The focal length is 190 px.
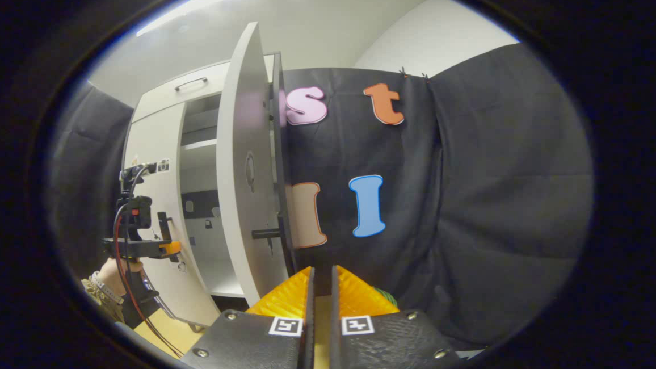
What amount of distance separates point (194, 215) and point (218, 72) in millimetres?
621

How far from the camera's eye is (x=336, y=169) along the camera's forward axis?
758mm

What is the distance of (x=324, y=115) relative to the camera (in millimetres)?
743

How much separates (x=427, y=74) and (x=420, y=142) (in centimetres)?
57.1

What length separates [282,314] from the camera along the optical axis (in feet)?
0.232

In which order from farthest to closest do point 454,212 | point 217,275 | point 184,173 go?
point 454,212 → point 184,173 → point 217,275

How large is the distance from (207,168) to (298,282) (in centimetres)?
70.2

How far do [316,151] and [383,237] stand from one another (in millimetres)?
547

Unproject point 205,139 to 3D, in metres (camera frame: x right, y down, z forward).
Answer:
(-0.499, -0.215, 0.602)

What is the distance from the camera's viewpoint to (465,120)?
25.82 inches

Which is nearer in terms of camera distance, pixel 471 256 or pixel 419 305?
pixel 471 256

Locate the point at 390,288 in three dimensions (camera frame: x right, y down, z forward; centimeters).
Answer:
(37.2, 68.1, 84.8)

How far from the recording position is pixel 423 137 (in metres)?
0.797

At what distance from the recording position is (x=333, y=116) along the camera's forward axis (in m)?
0.753

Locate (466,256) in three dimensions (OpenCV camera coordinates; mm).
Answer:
(724, 407, 663)

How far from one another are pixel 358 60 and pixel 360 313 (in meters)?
2.219

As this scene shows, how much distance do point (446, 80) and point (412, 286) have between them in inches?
55.10

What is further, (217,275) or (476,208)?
(476,208)

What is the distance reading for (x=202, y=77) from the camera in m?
0.345

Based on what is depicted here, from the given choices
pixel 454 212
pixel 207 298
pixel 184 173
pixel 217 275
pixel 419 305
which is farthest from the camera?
pixel 419 305

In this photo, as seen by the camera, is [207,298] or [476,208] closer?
[207,298]

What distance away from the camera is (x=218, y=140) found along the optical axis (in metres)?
0.117

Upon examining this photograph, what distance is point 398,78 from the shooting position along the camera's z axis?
2.623ft
